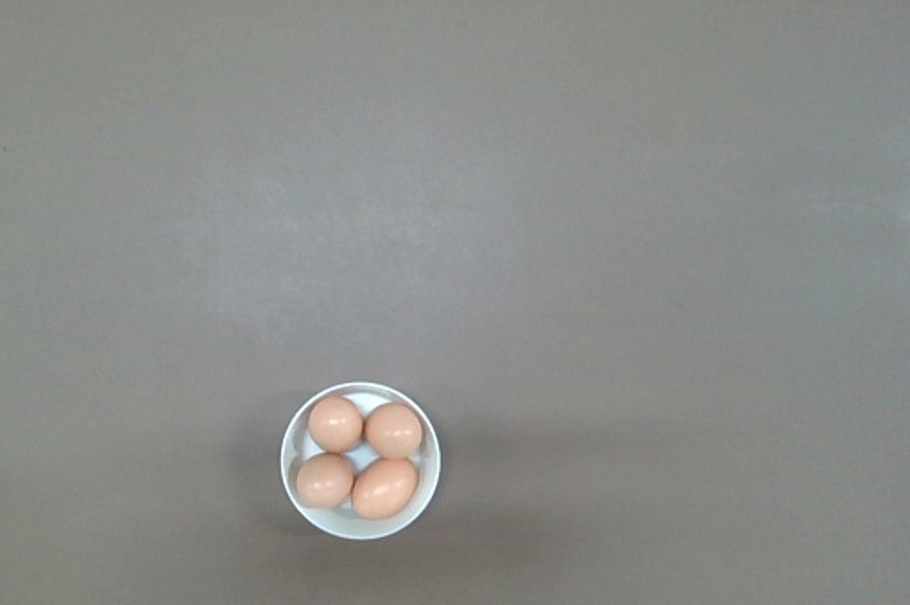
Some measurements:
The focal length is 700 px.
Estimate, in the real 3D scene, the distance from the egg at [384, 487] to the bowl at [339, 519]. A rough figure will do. Approx. 5 cm
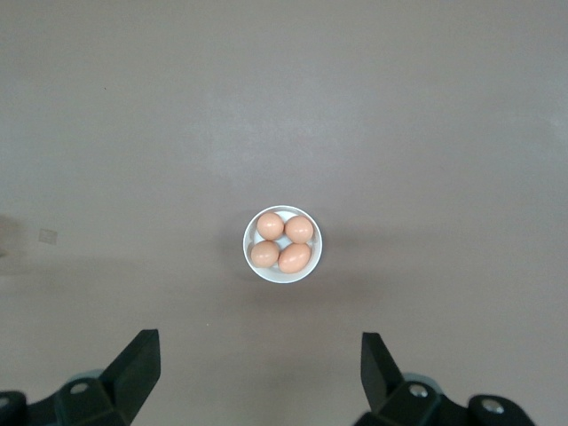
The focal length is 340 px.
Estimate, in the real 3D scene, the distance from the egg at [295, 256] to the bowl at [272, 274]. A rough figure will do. Approx. 5 cm
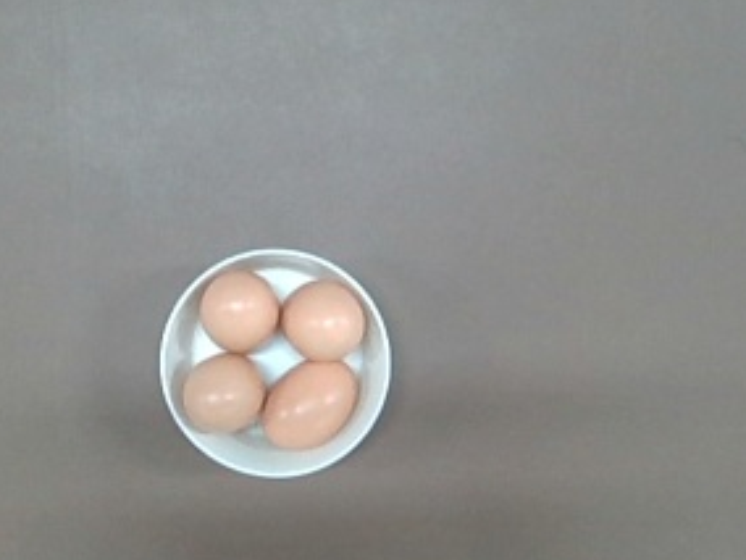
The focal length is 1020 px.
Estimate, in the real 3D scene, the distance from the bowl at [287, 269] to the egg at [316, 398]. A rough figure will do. Approx. 7 cm
